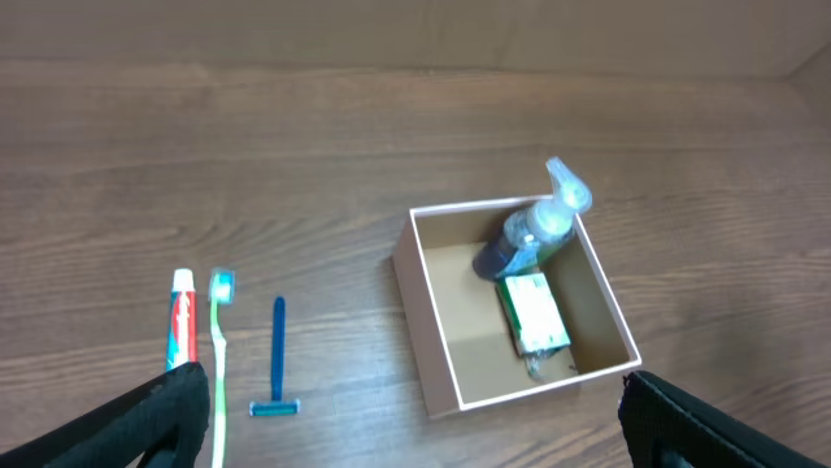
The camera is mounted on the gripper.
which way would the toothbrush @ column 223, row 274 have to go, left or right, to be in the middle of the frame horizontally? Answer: right
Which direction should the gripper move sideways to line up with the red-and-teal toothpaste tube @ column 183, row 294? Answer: left
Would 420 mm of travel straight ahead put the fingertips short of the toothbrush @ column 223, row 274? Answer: No.
